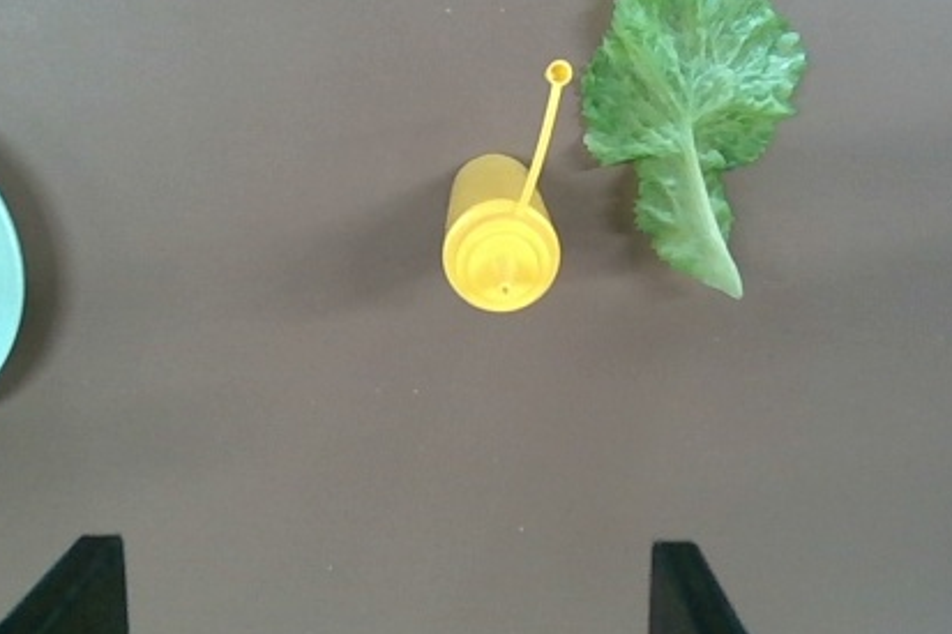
Q: What left-right and up-down translation of the end effector aligns it with the lettuce leaf at pixel [692, 104], leaving depth alone in cm? A rough figure will do. Write numbers in words.
A: right: fourteen centimetres / up: nine centimetres
Q: Compute the distance along the gripper's forward axis from the finger tips to the lettuce leaf at pixel [692, 104]. Answer in cm. A rough figure will do. Write numbers in words.
A: thirty-one centimetres
